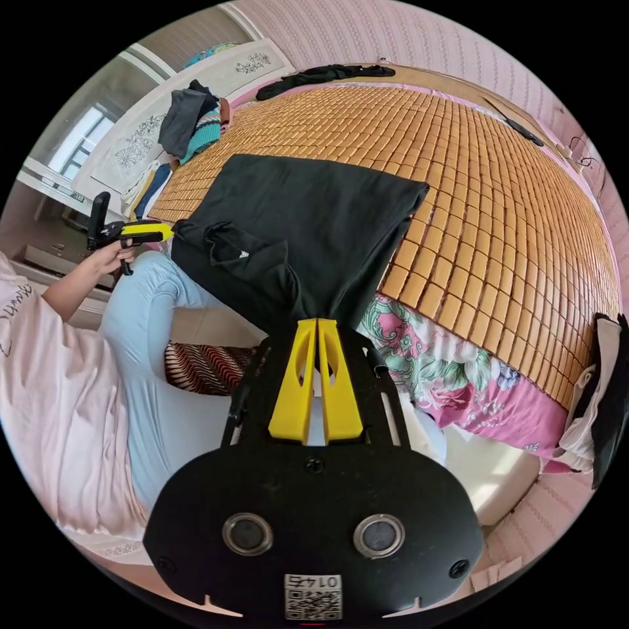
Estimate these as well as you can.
Guess how far the surface at (366, 329) is from the lens. In mm, please.
209
Is the surface at (194, 229) or the surface at (469, 337) the nearer one?
surface at (469, 337)
Give the depth of the surface at (445, 342) relative to the camera. In mm, please.
177
